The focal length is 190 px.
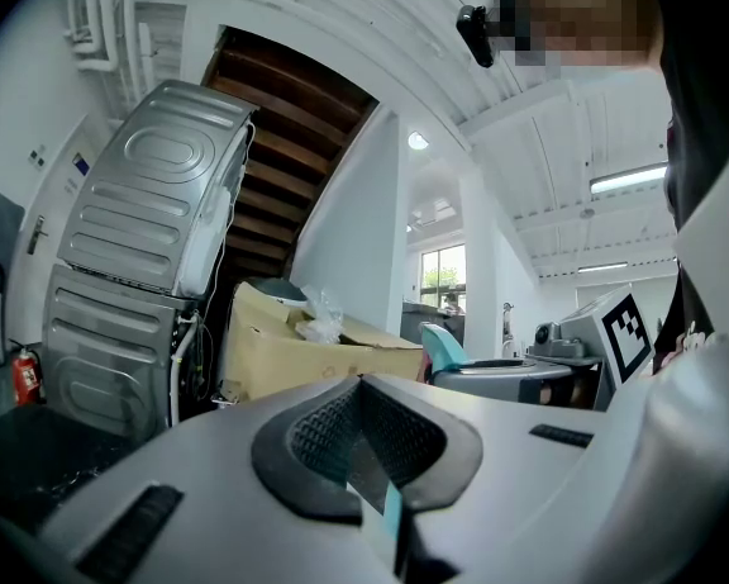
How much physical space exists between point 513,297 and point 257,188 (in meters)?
5.521

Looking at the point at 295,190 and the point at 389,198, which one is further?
the point at 295,190

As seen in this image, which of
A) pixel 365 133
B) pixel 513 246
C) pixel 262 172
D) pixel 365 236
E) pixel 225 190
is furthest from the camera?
pixel 513 246

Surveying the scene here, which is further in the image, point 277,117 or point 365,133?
point 365,133

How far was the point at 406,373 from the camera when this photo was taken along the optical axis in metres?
0.577

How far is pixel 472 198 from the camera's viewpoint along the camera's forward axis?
1497mm

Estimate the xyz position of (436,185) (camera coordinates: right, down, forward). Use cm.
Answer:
(105.0, -152.6, 246.4)

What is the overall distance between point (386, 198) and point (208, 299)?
1.092m

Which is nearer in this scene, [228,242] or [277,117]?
[277,117]

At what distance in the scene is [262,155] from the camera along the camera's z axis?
122.1cm

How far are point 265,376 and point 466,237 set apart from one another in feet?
5.617

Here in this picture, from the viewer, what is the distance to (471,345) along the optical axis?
4.374 feet

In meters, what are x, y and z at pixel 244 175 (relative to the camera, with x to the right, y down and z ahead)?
(-0.985, -0.968, 1.259)

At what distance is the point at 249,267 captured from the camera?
1982mm

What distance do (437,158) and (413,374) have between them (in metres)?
2.453

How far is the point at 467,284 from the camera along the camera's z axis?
4.749 feet

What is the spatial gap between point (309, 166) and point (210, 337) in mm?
1470

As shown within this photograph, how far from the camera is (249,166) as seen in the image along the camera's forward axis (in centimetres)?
123.7

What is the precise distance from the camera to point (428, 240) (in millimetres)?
3597

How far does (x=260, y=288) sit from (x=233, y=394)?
0.989 m

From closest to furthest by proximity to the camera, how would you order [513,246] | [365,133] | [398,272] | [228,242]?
[398,272] → [365,133] → [228,242] → [513,246]

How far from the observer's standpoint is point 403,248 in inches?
38.35

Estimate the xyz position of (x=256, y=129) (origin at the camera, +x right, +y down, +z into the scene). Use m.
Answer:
(-0.818, -1.247, 1.056)
